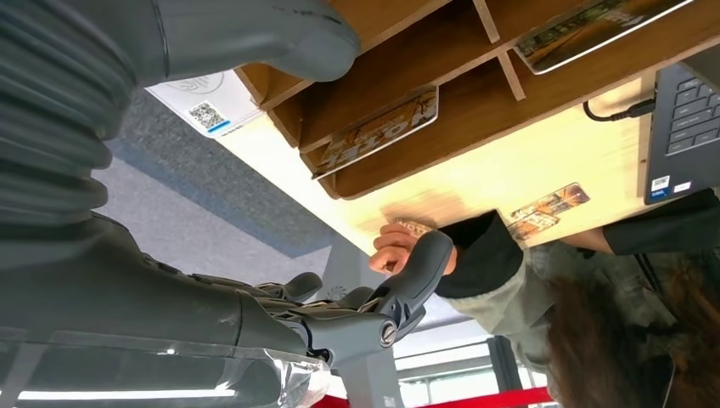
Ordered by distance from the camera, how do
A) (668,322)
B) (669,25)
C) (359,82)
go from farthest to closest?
1. (668,322)
2. (359,82)
3. (669,25)

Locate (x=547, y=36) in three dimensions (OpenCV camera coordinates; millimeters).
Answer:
(73, -65, 147)

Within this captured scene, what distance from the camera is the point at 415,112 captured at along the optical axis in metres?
0.161

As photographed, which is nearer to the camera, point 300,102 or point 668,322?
point 300,102

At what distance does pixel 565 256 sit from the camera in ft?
2.395

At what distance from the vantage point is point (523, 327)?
66.5cm

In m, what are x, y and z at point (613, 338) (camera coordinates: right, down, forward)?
(0.425, 0.229, 0.629)

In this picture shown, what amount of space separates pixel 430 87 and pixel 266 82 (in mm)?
87

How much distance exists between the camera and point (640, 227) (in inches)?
21.66

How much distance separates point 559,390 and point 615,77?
2.089 feet

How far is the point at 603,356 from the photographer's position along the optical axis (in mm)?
612

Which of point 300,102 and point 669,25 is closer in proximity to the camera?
point 669,25

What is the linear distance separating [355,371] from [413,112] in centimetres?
112.4

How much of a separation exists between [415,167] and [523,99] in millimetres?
59

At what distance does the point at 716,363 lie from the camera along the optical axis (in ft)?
1.769

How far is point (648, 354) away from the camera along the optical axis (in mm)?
614

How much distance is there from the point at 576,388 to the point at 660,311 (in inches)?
7.55

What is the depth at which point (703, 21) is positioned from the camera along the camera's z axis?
144 mm

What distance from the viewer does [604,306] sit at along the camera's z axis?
0.663 metres

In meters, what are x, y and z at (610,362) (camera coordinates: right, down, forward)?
(0.406, 0.259, 0.606)

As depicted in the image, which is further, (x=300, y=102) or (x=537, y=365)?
(x=537, y=365)

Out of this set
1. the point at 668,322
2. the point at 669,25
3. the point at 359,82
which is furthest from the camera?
the point at 668,322

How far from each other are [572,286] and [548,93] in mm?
638
